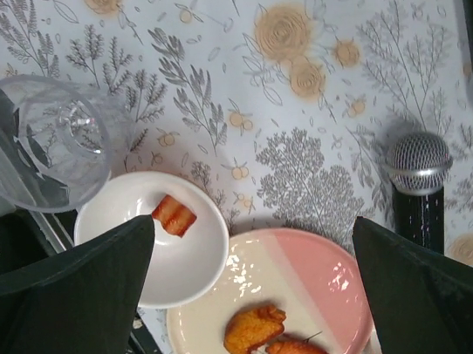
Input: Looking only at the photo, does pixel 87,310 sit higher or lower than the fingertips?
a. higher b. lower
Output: b.
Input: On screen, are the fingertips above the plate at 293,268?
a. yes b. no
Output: a.
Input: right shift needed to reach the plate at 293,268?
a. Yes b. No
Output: a.
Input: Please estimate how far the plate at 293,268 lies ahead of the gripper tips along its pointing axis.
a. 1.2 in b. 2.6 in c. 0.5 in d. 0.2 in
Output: b.
